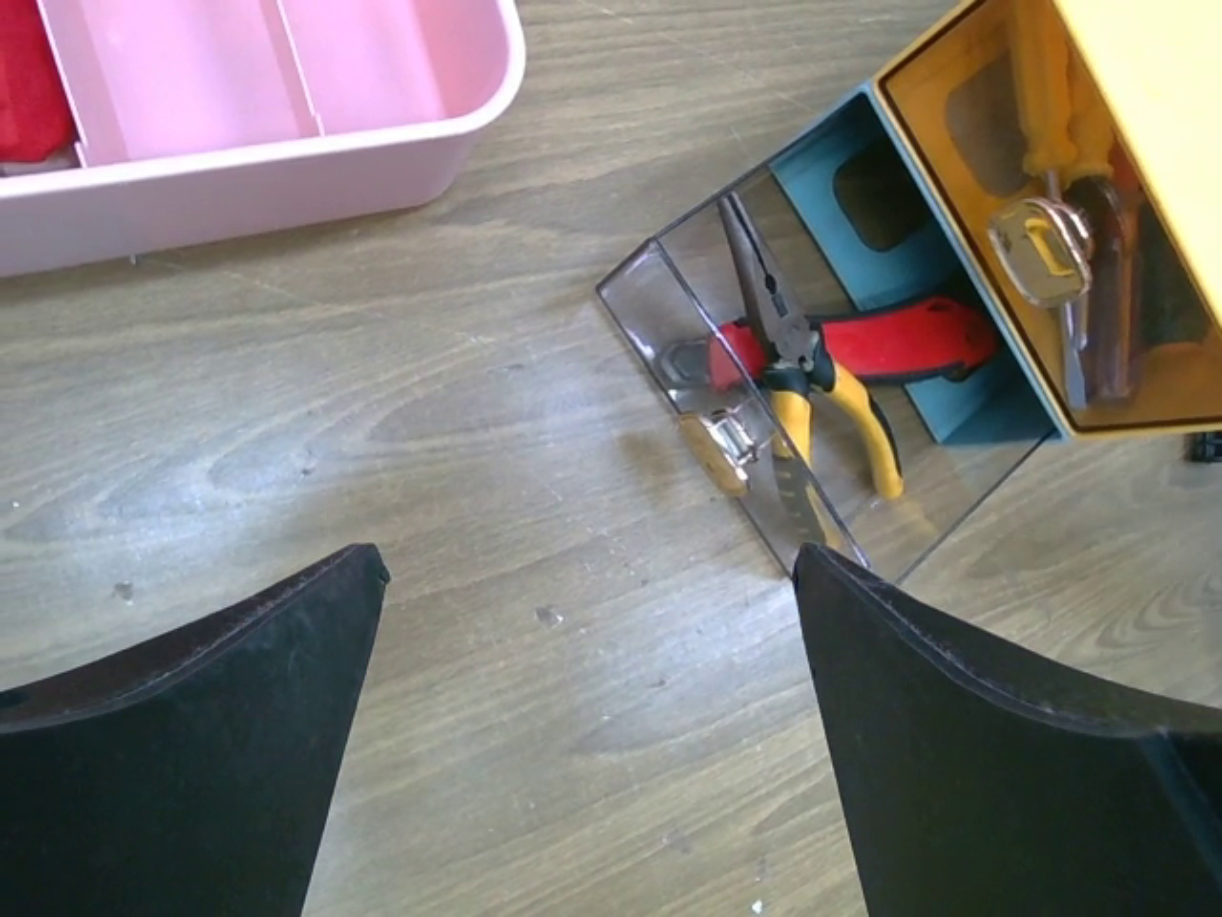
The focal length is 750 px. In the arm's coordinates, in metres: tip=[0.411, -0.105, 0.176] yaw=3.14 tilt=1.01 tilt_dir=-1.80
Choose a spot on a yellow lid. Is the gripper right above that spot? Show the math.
Yellow lid: at (1152, 56)
Where the gripper would land: (470, 550)
Error right in the image ~ 0.180 m
Error up in the image ~ 0.148 m
Image right, in the arm's axes = (cos(yaw), sin(yaw)) = (cos(3.14), sin(3.14)) = (-1.000, 0.002)
Image up, in the arm's axes = (-sin(yaw), cos(yaw)) = (-0.002, -1.000)
Move = error right * image right + error up * image up = 0.180 * (-1.000, 0.002) + 0.148 * (-0.002, -1.000) = (-0.180, -0.148) m
Goal = tip + move = (0.411, -0.105) + (-0.180, -0.148) = (0.231, -0.253) m
Length of the move = sqrt((-0.180)**2 + (-0.148)**2) = 0.233 m
Lined up (within 0.02 m)? 0.233 >= 0.02, so no
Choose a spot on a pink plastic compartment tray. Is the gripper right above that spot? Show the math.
Pink plastic compartment tray: at (231, 115)
Where the gripper would land: (470, 550)
Error right in the image ~ -0.090 m
Error up in the image ~ 0.159 m
Image right, in the arm's axes = (cos(yaw), sin(yaw)) = (cos(3.14), sin(3.14)) = (-1.000, 0.002)
Image up, in the arm's axes = (-sin(yaw), cos(yaw)) = (-0.002, -1.000)
Move = error right * image right + error up * image up = -0.090 * (-1.000, 0.002) + 0.159 * (-0.002, -1.000) = (0.090, -0.159) m
Goal = tip + move = (0.411, -0.105) + (0.090, -0.159) = (0.501, -0.264) m
Length of the move = sqrt(0.090**2 + (-0.159)**2) = 0.183 m
Lined up (within 0.02 m)? 0.183 >= 0.02, so no
